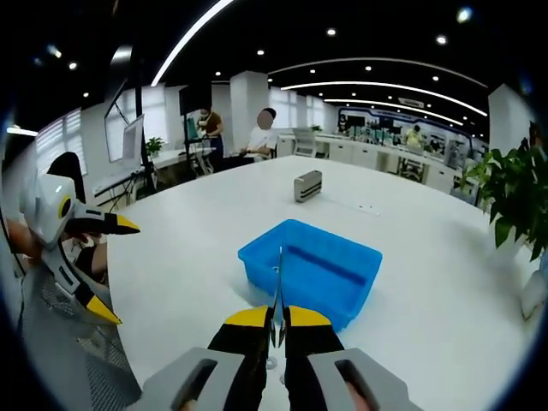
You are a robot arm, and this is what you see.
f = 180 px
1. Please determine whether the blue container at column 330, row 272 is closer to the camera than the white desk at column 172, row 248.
Yes.
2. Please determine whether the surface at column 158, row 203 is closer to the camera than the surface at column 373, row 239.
No.
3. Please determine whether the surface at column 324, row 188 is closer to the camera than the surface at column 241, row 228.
No.
